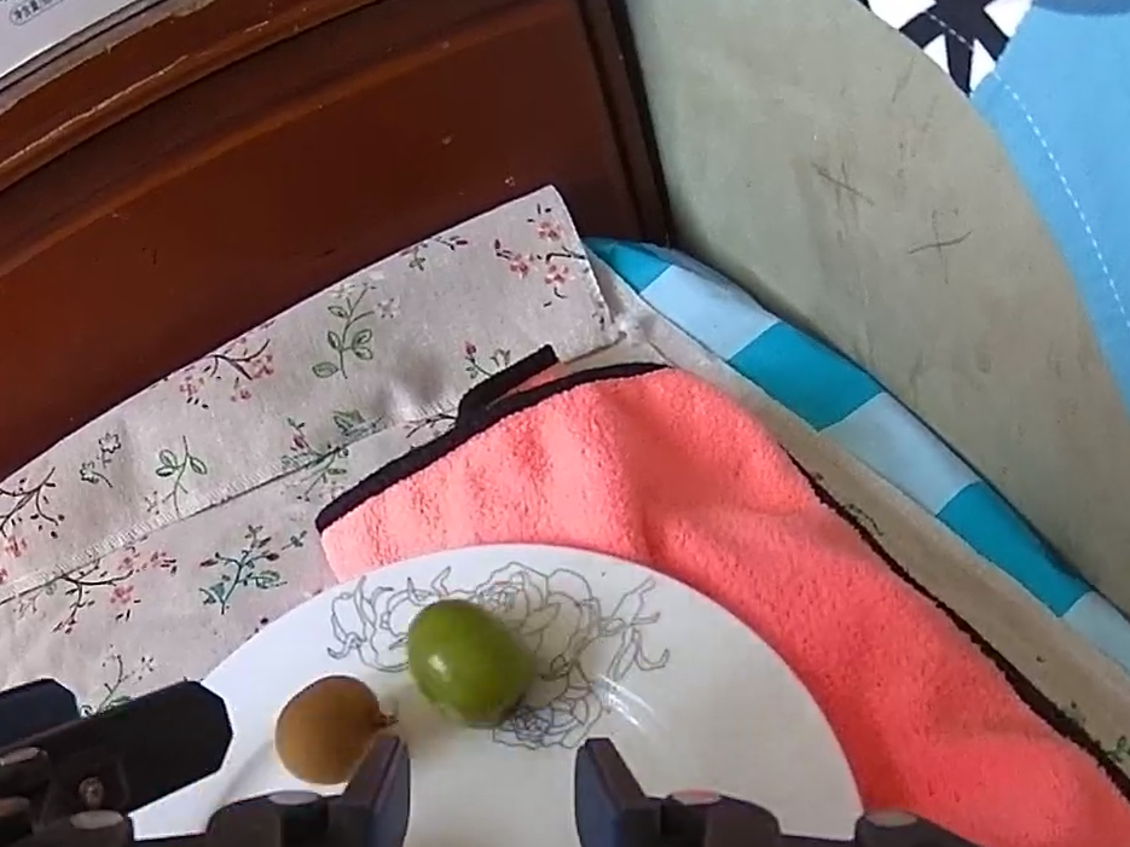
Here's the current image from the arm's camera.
<question>I'm wondering how far the pink towel near (626, 462) is from the white rose-patterned plate near (639, 663). Give it in cm.</question>
<answer>6.6 cm</answer>
<question>How much is the width of the green fruit near (471, 669), in cm?</question>
<answer>3.3 cm</answer>
<question>How far is the pink towel from where the picture was taken, in cm?</question>
<answer>25.7 cm</answer>
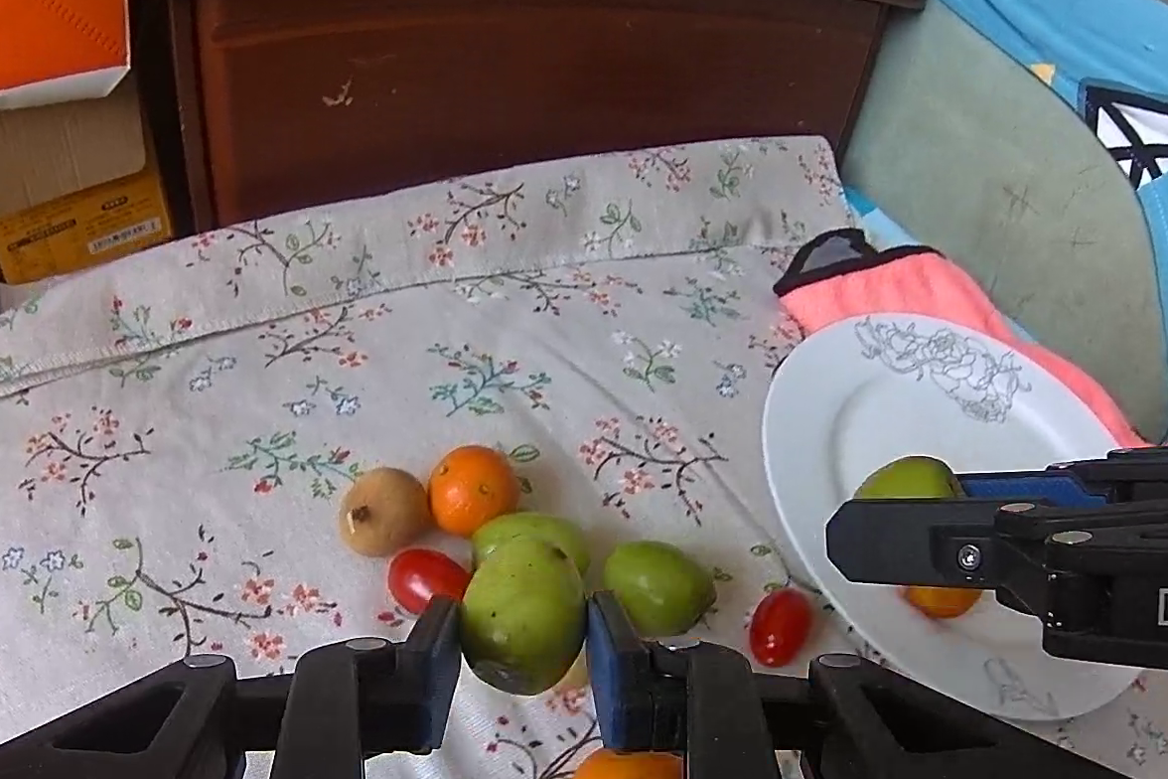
<question>I'm wondering how far the floral cloth near (128, 466) is from the oval green fruit near (663, 591). Give it in cm.</question>
<answer>19.7 cm</answer>
<question>How much is the width of the small brown fruit near (381, 511), in cm?</question>
<answer>3.1 cm</answer>
<question>How far is the oval green fruit near (663, 591) from where the picture was taken, in cm?</question>
<answer>21.4 cm</answer>
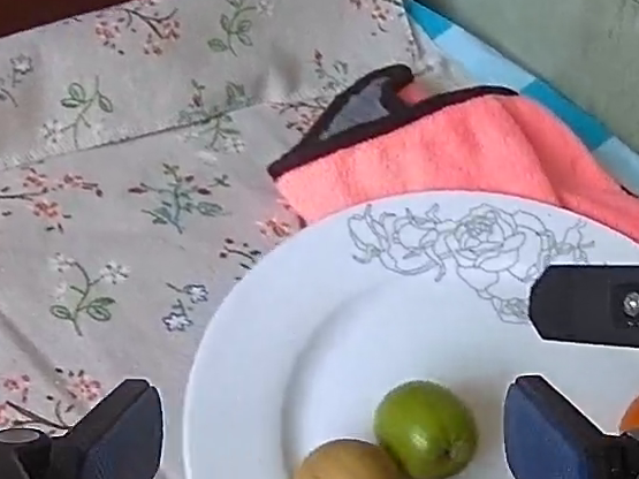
<question>I'm wondering how far the white plate near (382, 295) is from the oval green fruit near (421, 425). Give it in cm.</question>
<answer>7.1 cm</answer>
<question>How much is the width of the oval green fruit near (421, 425), in cm?</question>
<answer>3.2 cm</answer>
<question>How far is the oval green fruit near (421, 425) from where the picture was taken, in cm?</question>
<answer>24.7 cm</answer>
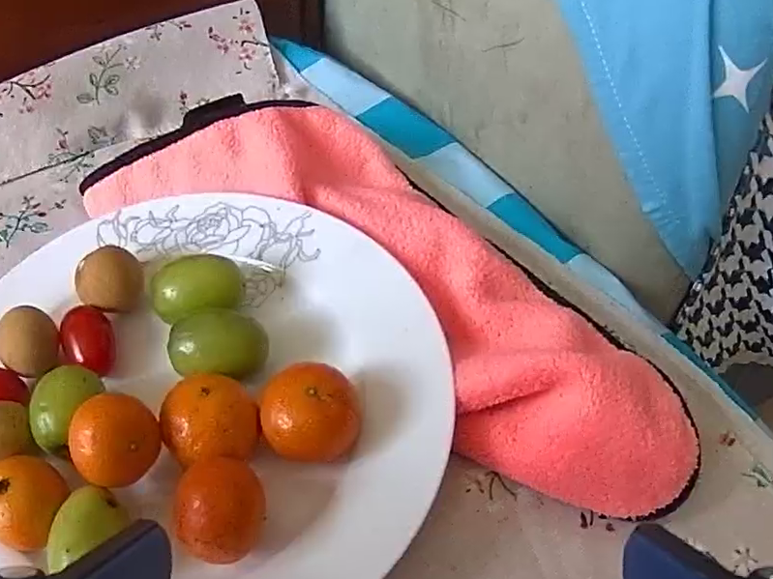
<question>I'm wondering how far the white plate near (343, 305) is from the pink towel near (569, 414). Give it in cm.</question>
<answer>9.5 cm</answer>
<question>How much is the width of the orange near (311, 414), in cm?</question>
<answer>3.2 cm</answer>
<question>How far is the orange near (311, 414) from where the picture was taken, in cm?</question>
<answer>22.1 cm</answer>
